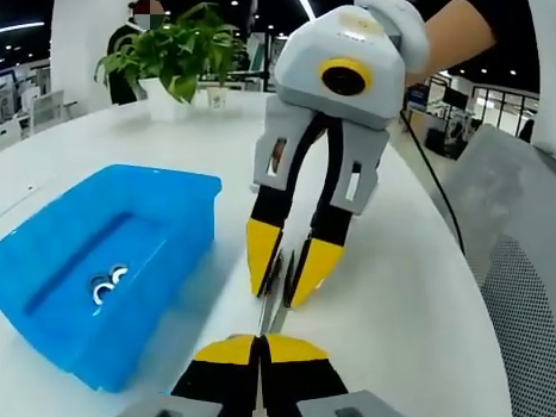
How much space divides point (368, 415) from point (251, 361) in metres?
0.049

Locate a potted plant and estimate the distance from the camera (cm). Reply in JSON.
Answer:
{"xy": [170, 53], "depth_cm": 47.9}

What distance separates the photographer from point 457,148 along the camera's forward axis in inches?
162.76

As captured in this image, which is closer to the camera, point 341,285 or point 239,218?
point 341,285

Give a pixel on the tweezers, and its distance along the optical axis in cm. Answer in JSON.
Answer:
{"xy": [269, 313], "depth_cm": 15.0}

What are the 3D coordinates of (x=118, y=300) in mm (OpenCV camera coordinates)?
(-68, 39, 87)

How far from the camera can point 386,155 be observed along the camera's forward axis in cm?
52.2

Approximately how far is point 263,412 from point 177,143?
0.449m

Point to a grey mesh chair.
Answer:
(537, 293)

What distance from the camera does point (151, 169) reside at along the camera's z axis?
197mm

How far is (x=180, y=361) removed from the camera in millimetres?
111

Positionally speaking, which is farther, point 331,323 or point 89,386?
point 331,323

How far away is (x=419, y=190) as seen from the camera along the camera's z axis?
37.0 centimetres

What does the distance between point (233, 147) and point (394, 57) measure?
0.369 metres

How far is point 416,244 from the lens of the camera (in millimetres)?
234

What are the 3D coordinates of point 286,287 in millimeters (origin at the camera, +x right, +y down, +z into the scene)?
(6, 55, 169)

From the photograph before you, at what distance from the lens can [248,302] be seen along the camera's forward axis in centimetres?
15.6

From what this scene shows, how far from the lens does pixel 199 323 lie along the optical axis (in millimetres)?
135

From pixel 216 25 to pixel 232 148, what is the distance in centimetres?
41.4

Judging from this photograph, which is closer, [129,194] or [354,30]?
[354,30]
